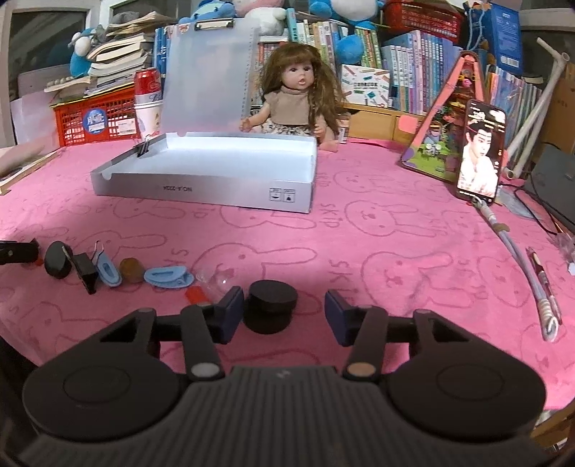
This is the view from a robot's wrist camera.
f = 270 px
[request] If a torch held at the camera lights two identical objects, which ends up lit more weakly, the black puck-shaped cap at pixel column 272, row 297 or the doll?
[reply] the doll
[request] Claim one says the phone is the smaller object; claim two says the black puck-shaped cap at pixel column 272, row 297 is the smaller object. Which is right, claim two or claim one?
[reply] claim two
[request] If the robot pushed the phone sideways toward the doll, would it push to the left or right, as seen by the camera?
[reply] left
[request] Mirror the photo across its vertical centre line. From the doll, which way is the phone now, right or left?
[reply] left
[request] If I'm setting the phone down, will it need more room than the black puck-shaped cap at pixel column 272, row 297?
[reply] yes
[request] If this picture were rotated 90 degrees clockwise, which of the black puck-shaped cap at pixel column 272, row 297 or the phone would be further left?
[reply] the black puck-shaped cap
